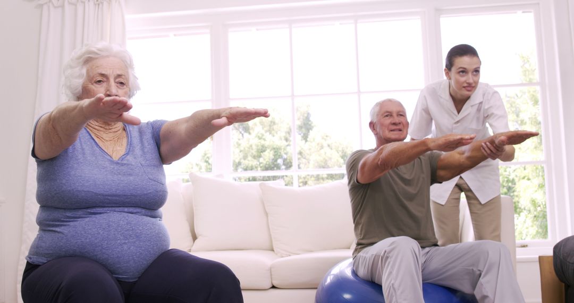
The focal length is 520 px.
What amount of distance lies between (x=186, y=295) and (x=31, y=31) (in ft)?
11.4

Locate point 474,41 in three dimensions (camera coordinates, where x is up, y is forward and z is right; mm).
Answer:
(843, 3947, 1436)

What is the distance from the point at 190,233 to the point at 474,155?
1964 mm

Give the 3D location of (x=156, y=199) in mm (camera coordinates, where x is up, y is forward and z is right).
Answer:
(-148, 1604, -405)

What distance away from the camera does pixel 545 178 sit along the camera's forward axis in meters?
3.78

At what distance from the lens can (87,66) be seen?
67.4 inches

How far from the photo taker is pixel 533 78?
12.7ft

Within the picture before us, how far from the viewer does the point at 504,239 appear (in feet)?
8.83

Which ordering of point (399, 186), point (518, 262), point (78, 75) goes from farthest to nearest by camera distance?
point (518, 262) > point (399, 186) > point (78, 75)

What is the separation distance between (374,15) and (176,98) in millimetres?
1700

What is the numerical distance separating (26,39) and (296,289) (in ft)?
9.78

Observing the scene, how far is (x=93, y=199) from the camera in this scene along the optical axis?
1491mm

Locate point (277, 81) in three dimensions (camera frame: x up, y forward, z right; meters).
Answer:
(0.55, 4.08, -0.08)

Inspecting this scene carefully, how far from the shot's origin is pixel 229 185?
3.40m

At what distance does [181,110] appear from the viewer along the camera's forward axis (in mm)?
4164

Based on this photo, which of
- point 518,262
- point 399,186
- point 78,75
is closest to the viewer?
point 78,75

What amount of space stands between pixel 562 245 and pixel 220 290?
135 cm

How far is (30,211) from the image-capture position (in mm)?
3875

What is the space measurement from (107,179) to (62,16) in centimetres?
305

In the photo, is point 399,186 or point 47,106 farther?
point 47,106

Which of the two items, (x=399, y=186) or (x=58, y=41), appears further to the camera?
(x=58, y=41)

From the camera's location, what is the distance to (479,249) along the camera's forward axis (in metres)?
1.90

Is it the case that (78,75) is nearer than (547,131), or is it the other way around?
(78,75)
